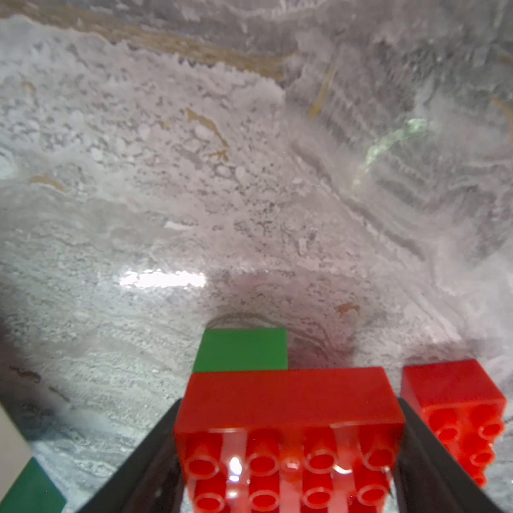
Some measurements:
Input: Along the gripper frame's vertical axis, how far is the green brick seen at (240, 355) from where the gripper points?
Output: You need 12 mm up.
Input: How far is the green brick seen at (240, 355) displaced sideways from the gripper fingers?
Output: Roughly 17 mm left for the green brick seen at (240, 355).
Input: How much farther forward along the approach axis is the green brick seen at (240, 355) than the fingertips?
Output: 13 mm forward.
